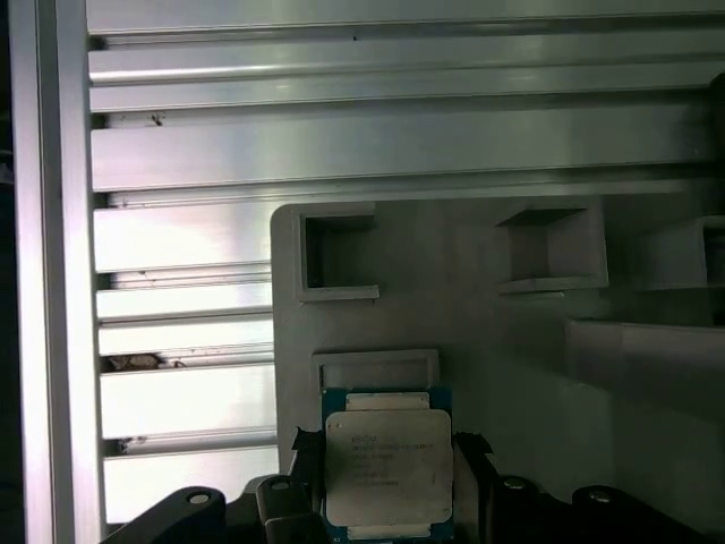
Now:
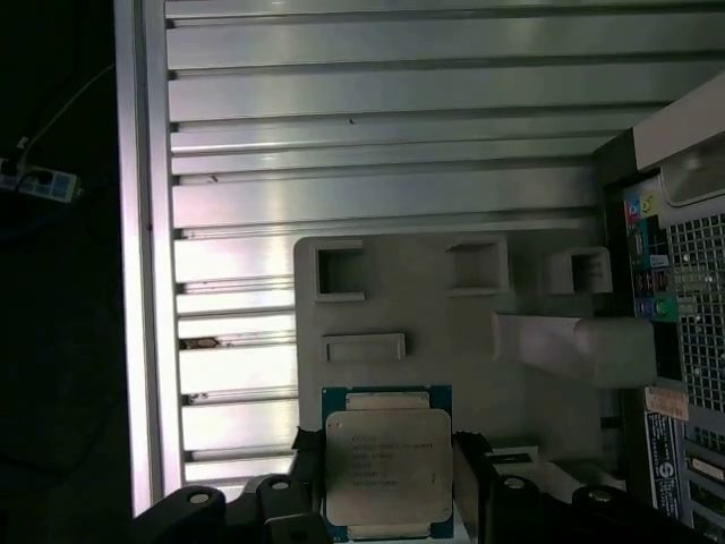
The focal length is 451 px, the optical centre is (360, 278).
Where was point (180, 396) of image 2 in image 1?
[102, 441]
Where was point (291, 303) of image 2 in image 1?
[268, 302]
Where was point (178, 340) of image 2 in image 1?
[99, 358]
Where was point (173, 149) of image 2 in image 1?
[93, 75]
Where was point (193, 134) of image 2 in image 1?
[123, 53]
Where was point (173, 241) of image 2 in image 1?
[93, 212]
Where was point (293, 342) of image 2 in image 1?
[271, 361]
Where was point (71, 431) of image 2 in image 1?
hidden
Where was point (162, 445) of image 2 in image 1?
[74, 518]
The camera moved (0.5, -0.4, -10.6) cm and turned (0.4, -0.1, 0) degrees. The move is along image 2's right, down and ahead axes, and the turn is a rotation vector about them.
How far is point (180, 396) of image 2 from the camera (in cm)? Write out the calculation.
Match in image 1: (102, 441)
Lens distortion: small
Corrected for the turn = (102, 441) rotated by (-0.4, 0.1, 0) degrees = (102, 444)
Parallax in x = 102 - 180 = -78 px
Pixels from centre = 102 - 360 = -258 px
Depth = (focal length × move right - pixels from centre × move ahead) / parallax = (451 × 0.5 - (-258) × (-10.6)) / (-78) = (225.5 - 2734.8) / (-78) = -2509.3 / (-78) = 32.2 cm
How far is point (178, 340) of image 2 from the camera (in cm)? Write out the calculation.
Match in image 1: (99, 358)
Lens distortion: small
Corrected for the turn = (99, 358) rotated by (-0.4, 0.1, 0) degrees = (100, 361)
Parallax in x = 100 - 178 = -78 px
Pixels from centre = 100 - 360 = -260 px
Depth = (focal length × move right - pixels from centre × move ahead) / parallax = (451 × 0.5 - (-260) × (-10.6)) / (-78) = (225.5 - 2756) / (-78) = -2530.5 / (-78) = 32.4 cm
